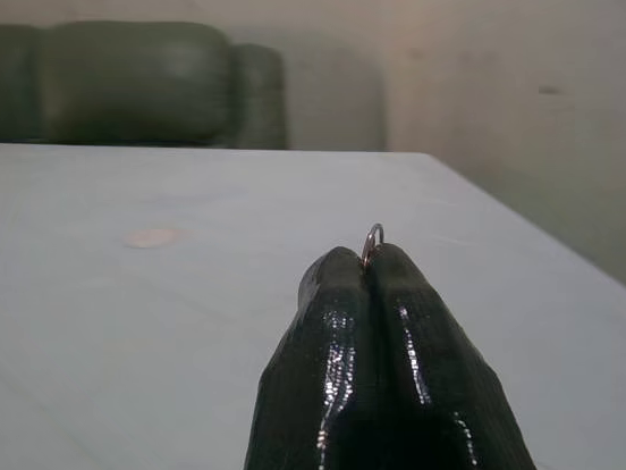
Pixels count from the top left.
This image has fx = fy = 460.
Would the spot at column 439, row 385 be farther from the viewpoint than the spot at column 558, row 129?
no

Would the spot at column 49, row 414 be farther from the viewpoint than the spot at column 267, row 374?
yes

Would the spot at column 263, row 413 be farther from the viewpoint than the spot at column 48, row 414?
no

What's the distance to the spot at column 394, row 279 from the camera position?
Its depth is about 7.8 centimeters.

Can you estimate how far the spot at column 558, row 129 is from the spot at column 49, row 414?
I'd say 82.6 centimeters.

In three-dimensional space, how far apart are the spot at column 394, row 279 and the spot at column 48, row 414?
roughly 19.3 centimeters

